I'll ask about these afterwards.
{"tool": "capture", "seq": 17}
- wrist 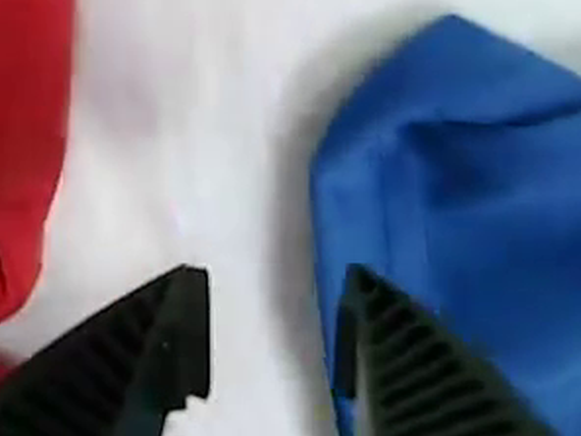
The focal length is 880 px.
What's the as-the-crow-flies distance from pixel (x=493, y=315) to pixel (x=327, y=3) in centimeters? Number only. 6.8
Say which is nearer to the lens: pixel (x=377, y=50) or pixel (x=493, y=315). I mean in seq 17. pixel (x=377, y=50)
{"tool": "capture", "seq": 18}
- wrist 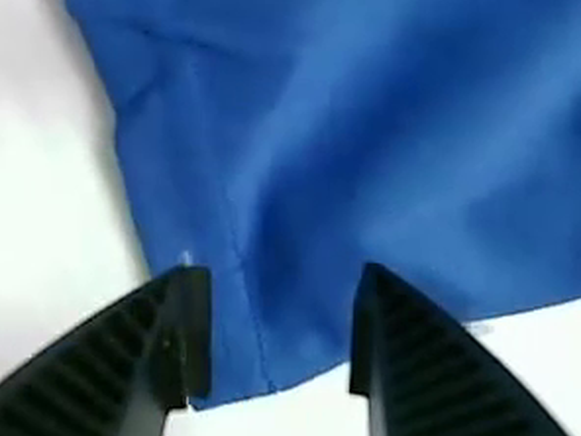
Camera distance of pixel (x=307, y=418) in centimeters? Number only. 21.5
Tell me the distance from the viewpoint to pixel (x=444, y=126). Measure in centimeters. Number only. 18.4
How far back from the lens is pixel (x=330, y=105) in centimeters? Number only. 18.1
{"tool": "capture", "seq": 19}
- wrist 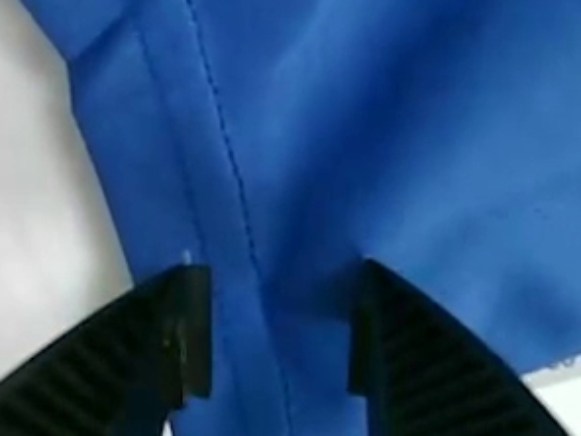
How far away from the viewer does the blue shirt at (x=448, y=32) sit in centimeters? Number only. 12.7
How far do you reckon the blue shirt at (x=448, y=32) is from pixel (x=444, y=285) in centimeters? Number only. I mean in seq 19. 3.9
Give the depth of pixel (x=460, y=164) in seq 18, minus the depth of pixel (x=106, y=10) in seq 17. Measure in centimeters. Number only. 4.4
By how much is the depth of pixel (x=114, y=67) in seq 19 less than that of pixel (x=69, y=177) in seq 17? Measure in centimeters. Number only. 3.2
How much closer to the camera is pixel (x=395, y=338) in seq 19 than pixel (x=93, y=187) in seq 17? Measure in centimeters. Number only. 4.3
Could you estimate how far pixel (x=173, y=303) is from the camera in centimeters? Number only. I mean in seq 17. 12.1
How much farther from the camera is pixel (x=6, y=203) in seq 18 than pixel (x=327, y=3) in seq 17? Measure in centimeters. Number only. 4.4
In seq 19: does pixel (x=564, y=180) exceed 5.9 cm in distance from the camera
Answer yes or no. yes
